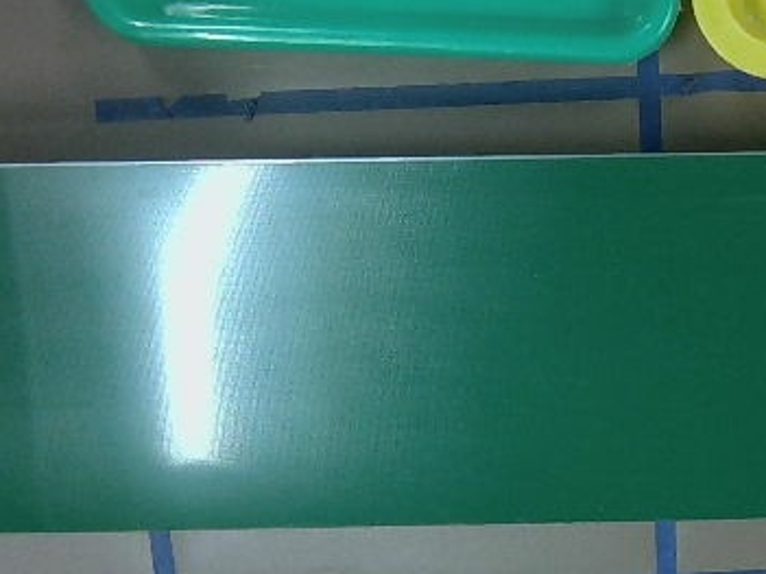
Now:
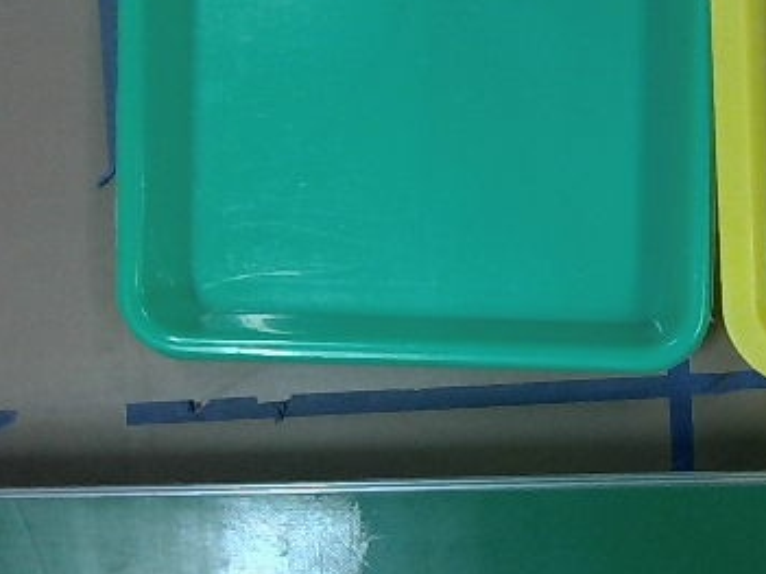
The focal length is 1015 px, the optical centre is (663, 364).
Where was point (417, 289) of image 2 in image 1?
out of view
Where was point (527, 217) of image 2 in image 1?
out of view
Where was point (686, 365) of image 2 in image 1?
[655, 61]
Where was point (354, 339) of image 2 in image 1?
[322, 25]
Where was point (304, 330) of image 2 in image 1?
[269, 17]
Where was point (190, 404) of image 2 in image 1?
[159, 101]
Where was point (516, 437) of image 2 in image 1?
[487, 136]
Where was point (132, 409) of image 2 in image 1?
[99, 105]
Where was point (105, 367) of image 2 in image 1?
[71, 62]
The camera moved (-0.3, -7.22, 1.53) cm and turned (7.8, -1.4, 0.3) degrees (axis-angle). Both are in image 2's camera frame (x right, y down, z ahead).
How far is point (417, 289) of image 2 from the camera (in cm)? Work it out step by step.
Same point in image 1: out of view, so can't triangulate
Depth ≈ 45.0 cm
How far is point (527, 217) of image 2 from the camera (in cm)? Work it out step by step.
Same point in image 1: out of view, so can't triangulate
Depth ≈ 44.9 cm
